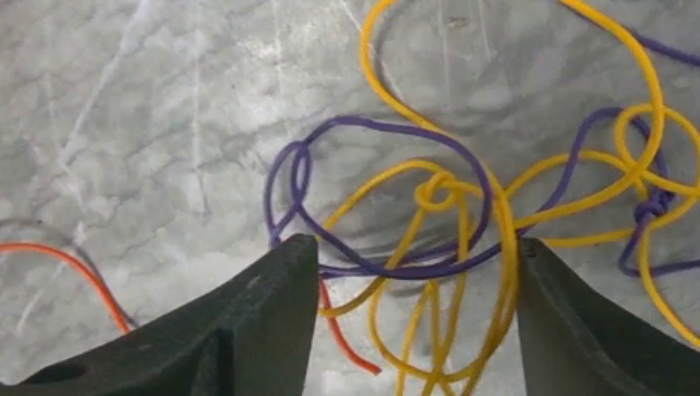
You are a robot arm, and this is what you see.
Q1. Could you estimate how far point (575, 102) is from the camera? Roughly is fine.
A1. 6 inches

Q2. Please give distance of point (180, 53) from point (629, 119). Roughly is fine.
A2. 4 inches

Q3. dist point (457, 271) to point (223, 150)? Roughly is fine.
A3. 3 inches

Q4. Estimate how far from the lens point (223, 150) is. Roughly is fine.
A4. 7 inches

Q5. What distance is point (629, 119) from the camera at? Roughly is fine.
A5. 6 inches

